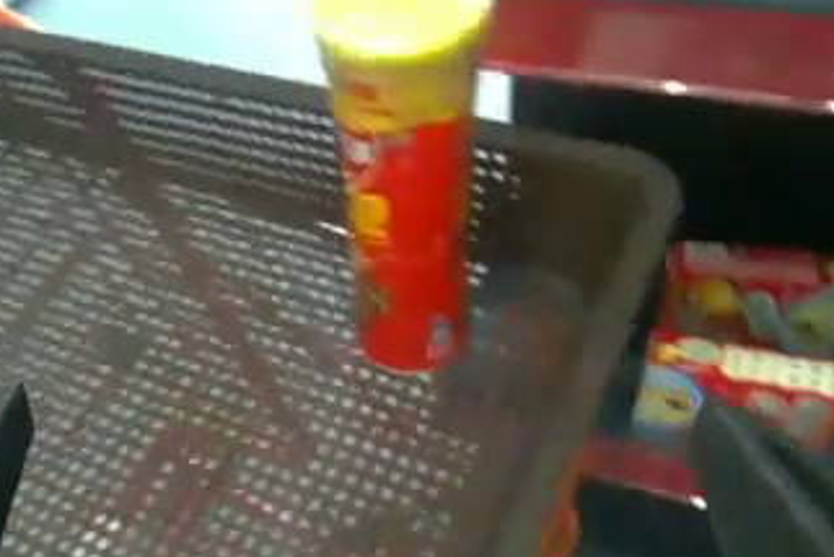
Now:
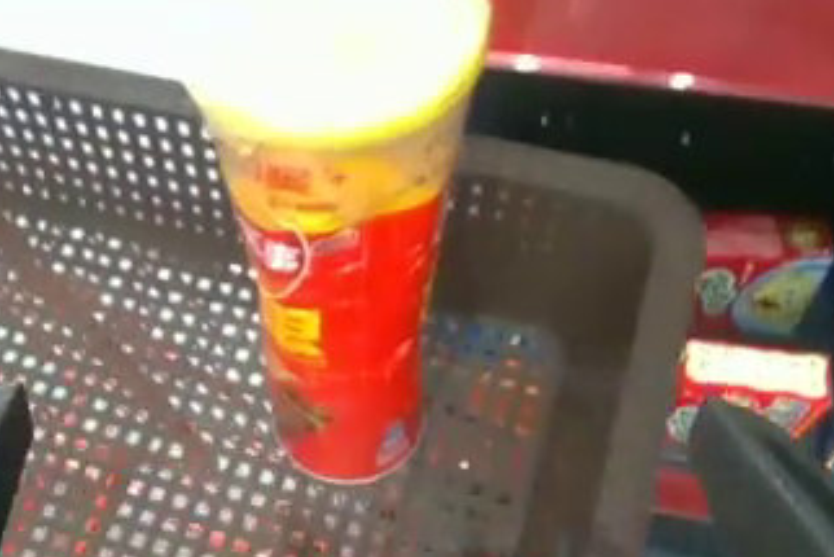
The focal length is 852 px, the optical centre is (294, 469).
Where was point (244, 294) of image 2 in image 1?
[339, 254]
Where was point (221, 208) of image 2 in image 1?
[327, 184]
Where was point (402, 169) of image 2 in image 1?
[436, 90]
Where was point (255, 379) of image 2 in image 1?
[340, 314]
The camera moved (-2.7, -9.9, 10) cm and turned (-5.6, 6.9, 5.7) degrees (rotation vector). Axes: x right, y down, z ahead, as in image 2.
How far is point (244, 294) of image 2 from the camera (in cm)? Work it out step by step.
Same point in image 1: (339, 254)
Lens distortion: small
Without the rotation = (339, 254) rotated by (5.6, -6.9, -5.7) degrees = (210, 164)
Shift in y = 164 - 294 = -130 px
Pixels from centre = 164 - 469 = -305 px
Depth = (focal length * move down - pixels from centre * move ahead) / shift = (852 * (-9.9) - (-305) * 10) / (-130) = (-8434.8 - (-3050)) / (-130) = -5384.8 / (-130) = 41.4 cm
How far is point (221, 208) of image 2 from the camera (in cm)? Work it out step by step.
Same point in image 1: (327, 184)
Lens distortion: small
Without the rotation = (327, 184) rotated by (5.6, -6.9, -5.7) degrees = (190, 90)
Shift in y = 90 - 208 = -118 px
Pixels from centre = 90 - 469 = -379 px
Depth = (focal length * move down - pixels from centre * move ahead) / shift = (852 * (-9.9) - (-379) * 10) / (-118) = (-8434.8 - (-3790)) / (-118) = -4644.8 / (-118) = 39.4 cm
